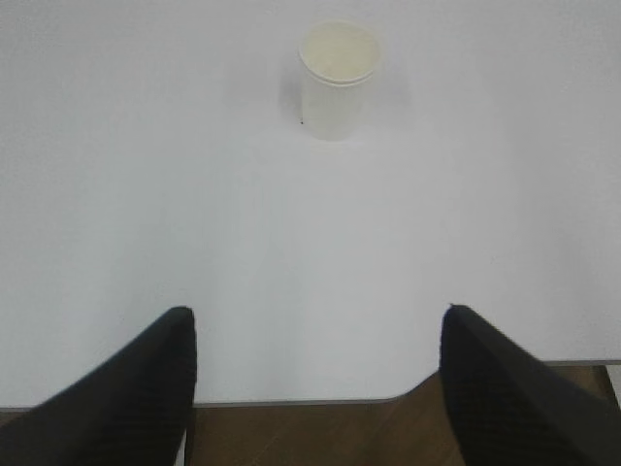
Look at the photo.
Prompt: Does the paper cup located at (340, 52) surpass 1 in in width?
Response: yes

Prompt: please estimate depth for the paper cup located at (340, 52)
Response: The distance between the lens and the paper cup located at (340, 52) is 42.4 cm.

